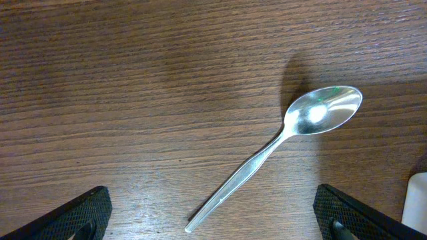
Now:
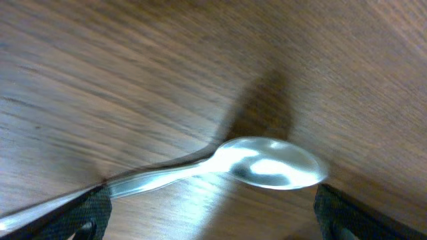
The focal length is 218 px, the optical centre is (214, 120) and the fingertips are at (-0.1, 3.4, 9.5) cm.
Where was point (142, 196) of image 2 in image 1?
[256, 179]
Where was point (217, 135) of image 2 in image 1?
[279, 113]
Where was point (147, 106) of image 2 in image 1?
[225, 119]
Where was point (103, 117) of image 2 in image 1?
[206, 139]
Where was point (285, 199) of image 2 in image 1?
[377, 135]
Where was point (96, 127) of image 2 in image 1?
[206, 146]
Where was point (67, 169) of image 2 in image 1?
[204, 179]
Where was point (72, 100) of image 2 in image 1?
[187, 137]
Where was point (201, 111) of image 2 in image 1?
[259, 104]
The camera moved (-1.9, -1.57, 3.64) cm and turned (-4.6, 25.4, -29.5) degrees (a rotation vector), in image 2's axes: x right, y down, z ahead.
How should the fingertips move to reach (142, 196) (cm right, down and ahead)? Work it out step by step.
Match in image 1: (256, 179)
Lens distortion: small
Corrected for the turn = (256, 179) rotated by (4.6, -25.4, 29.5) degrees = (131, 151)
Shift in y = 151 - 196 = -45 px
Pixels from centre = 151 - 120 = 31 px
Depth = (focal length * move down - pixels from centre * move ahead) / shift = (218 * (-1.57) - 31 * 3.64) / (-45) = (-342.26 - 112.84) / (-45) = -455.1 / (-45) = 10.1 cm
Right of the camera = (x - centre x) * depth / focal length = (142 - 214) * 10.1 / 218 = -3.3 cm
Down from the camera = (y - centre y) * depth / focal length = (196 - 120) * 10.1 / 218 = 3.5 cm
From the fingertips = (right, down, depth) - fingertips = (-3.3, 3.5, 10.1) - (-0.1, 3.4, 9.5) = (-3.2, 0.1, 0.6) cm
Between the fingers? maybe
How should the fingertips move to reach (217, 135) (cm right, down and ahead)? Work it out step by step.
Match in image 1: (279, 113)
Lens distortion: small
Corrected for the turn = (279, 113) rotated by (4.6, -25.4, 29.5) degrees = (184, 104)
Shift in x = 184 - 217 = -33 px
Pixels from centre = 184 - 214 = -30 px
Depth = (focal length * move right - pixels from centre * move ahead) / shift = (218 * (-1.9) - (-30) * 3.64) / (-33) = (-414.2 - (-109.2)) / (-33) = -305 / (-33) = 9.2 cm
Right of the camera = (x - centre x) * depth / focal length = (217 - 214) * 9.2 / 218 = 0.1 cm
Down from the camera = (y - centre y) * depth / focal length = (135 - 120) * 9.2 / 218 = 0.6 cm
From the fingertips = (right, down, depth) - fingertips = (0.1, 0.6, 9.2) - (-0.1, 3.4, 9.5) = (0.2, -2.8, -0.3) cm
Between the fingers? no
